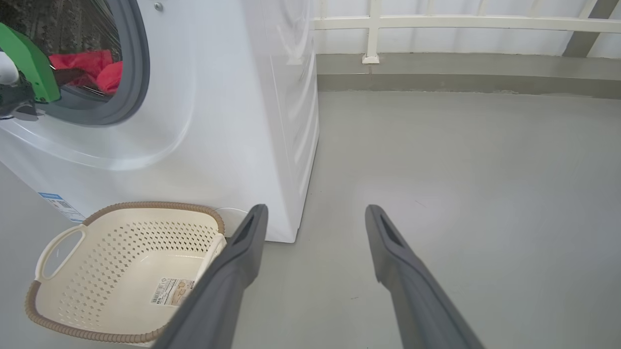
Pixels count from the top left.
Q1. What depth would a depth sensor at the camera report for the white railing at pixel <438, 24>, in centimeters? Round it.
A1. Approximately 84 cm

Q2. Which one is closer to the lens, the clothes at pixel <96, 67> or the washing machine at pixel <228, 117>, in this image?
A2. The washing machine

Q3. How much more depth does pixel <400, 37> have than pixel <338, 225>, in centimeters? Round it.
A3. Approximately 43 cm

